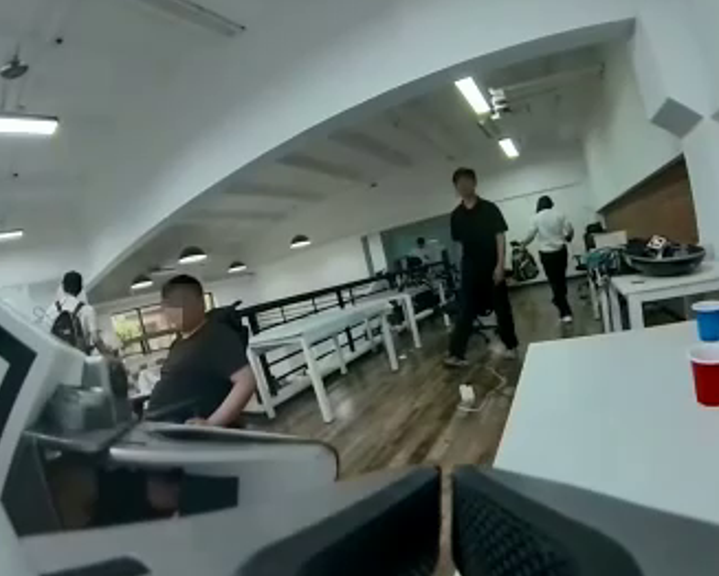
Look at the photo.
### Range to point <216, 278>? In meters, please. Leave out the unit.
5.263

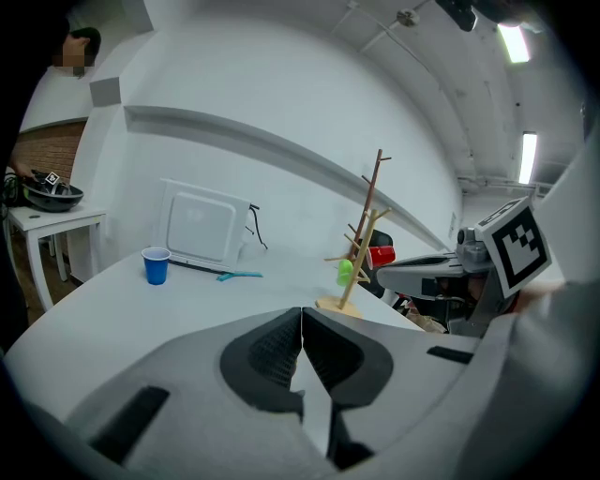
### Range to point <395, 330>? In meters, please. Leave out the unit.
0.060

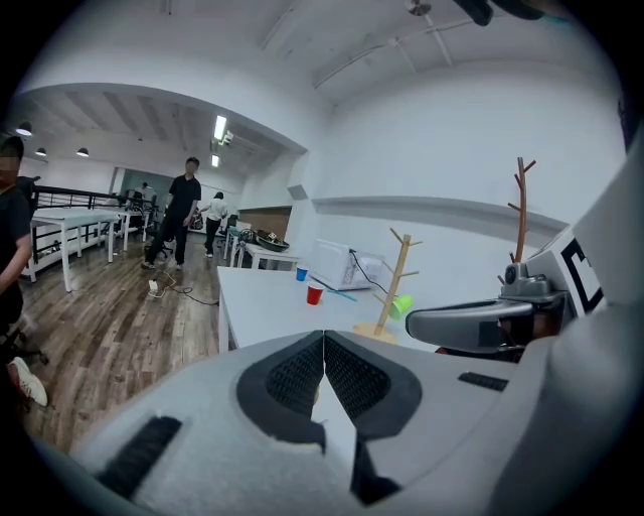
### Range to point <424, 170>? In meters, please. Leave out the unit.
0.911

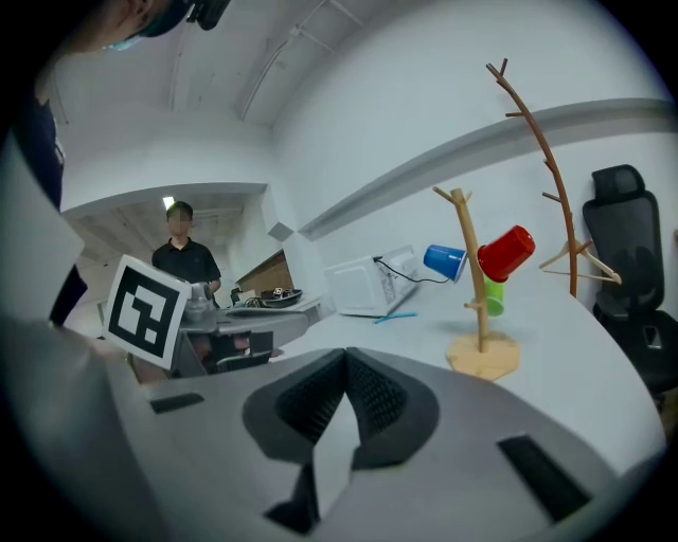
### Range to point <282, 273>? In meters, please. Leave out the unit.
2.621

